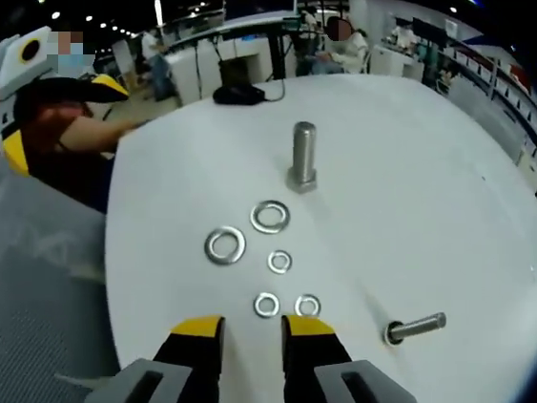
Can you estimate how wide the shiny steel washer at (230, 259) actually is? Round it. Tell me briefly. 0.04 metres or so.
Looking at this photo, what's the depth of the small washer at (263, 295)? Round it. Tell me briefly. 0.15 metres from the camera.
